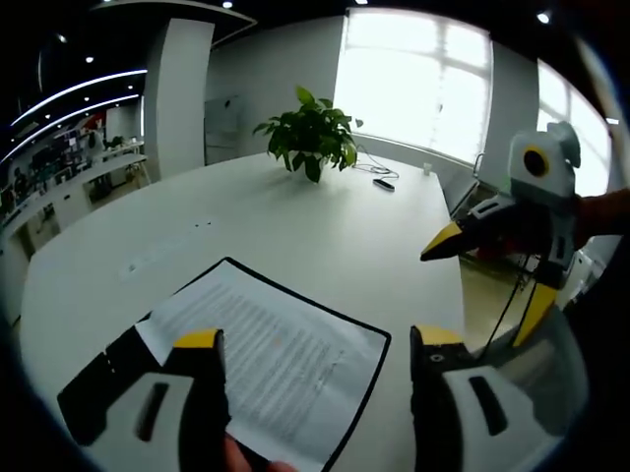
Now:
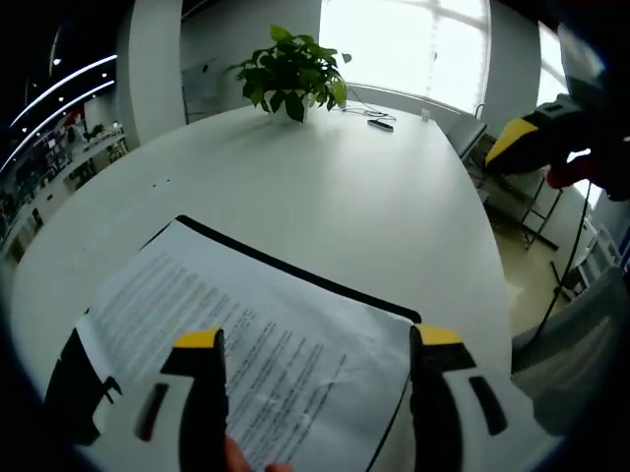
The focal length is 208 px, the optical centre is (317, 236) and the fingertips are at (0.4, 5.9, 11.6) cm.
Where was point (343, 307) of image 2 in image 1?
[343, 326]
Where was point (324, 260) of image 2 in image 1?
[331, 298]
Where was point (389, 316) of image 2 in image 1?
[372, 333]
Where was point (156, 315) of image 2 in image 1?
[221, 324]
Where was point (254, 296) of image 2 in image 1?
[289, 316]
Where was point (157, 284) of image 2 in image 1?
[222, 304]
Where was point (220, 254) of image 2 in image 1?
[262, 287]
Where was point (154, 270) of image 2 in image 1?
[217, 294]
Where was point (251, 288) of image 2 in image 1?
[287, 311]
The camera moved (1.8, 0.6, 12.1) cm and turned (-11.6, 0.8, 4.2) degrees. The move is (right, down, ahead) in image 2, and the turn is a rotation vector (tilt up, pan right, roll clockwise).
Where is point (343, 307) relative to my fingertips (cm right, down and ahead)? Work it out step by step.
Same point in image 1: (343, 326)
Lens distortion: too large to triangulate
Estimated depth ≈ 15.5 cm
Right of the camera ≈ 2.0 cm
Down from the camera ≈ 5.6 cm
From the fingertips = (right, down, depth) - fingertips = (2.0, 5.6, 15.5) - (0.4, 5.9, 11.6) = (1.6, -0.3, 3.9) cm
Would closing now pinch that exact spot? no
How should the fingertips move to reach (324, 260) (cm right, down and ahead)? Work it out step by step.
Same point in image 1: (331, 298)
Lens distortion: small
Corrected for the turn = (331, 298) rotated by (11.6, -0.8, -4.2) degrees = (330, 253)
Disparity in y = 253 - 260 = -7 px, too small to triangulate
Estimated depth ≈ 20.7 cm
Right of the camera = (x - centre x) × depth / focal length = (324 - 317) × 20.7 / 208 = 0.7 cm
Down from the camera = (y - centre y) × depth / focal length = (260 - 236) × 20.7 / 208 = 2.4 cm
From the fingertips = (right, down, depth) - fingertips = (0.7, 2.4, 20.7) - (0.4, 5.9, 11.6) = (0.3, -3.5, 9.1) cm
Would closing now pinch that exact spot? no
